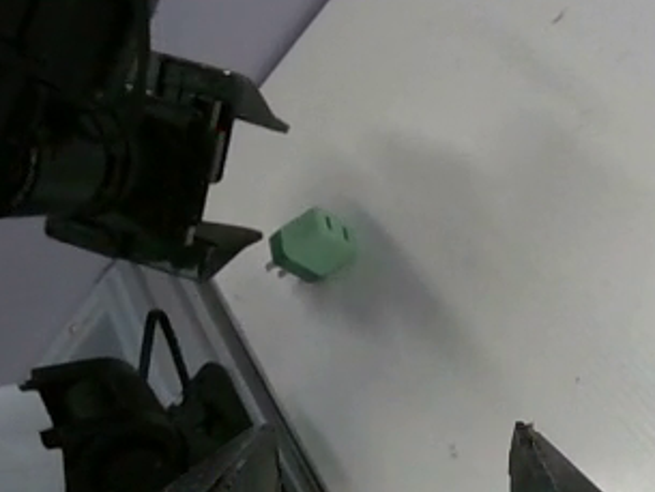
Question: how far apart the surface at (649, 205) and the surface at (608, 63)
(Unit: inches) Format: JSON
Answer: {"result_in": 4.1}

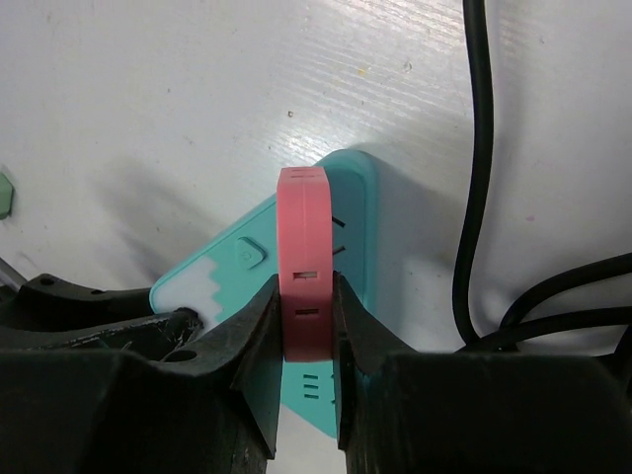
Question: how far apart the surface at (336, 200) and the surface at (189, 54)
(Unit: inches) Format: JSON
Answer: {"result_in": 5.2}

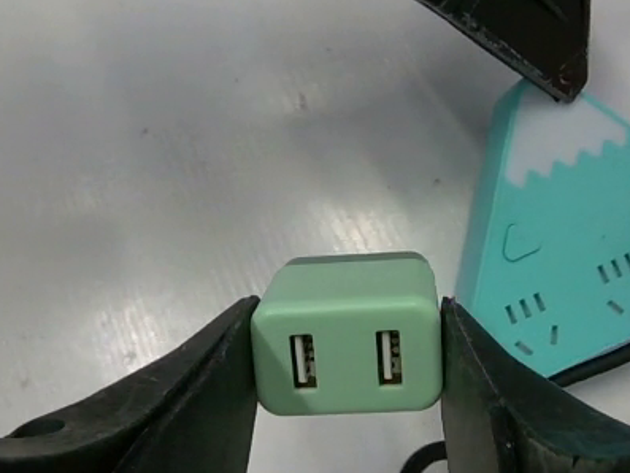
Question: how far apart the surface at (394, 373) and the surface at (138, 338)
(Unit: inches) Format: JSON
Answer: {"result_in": 6.9}

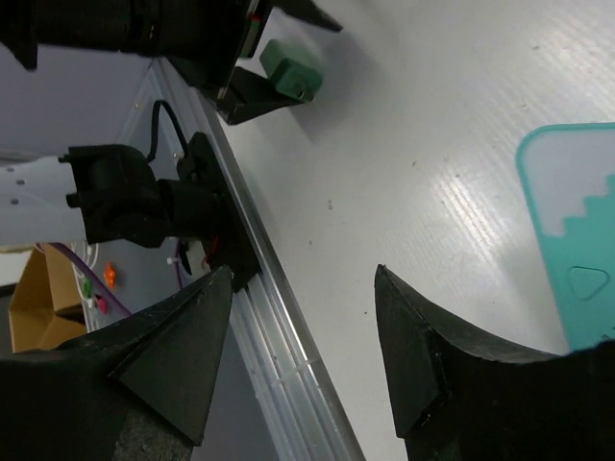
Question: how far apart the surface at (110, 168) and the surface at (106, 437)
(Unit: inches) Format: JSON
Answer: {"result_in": 12.3}

